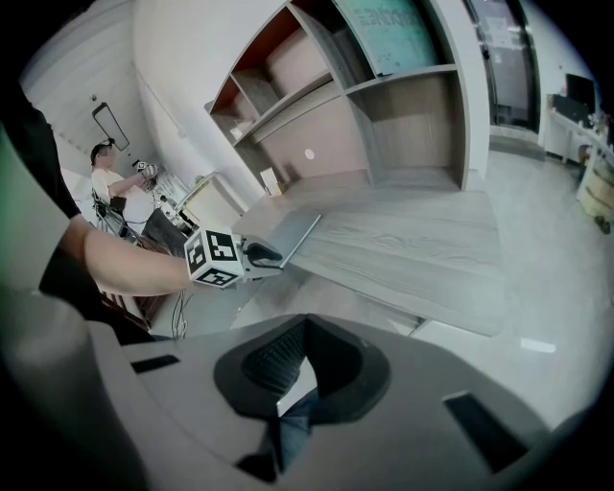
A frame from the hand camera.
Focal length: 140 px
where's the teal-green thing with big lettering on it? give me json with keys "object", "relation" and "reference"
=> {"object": "teal-green thing with lettering", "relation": "on", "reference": "upper shelf of the wooden unit"}
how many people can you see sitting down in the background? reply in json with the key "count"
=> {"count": 1}
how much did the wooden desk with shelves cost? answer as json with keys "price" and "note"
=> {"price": null, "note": "can't tell the price from the photo"}
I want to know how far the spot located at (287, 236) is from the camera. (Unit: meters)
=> about 0.442 meters
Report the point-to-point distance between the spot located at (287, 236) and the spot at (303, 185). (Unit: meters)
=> about 0.351 meters
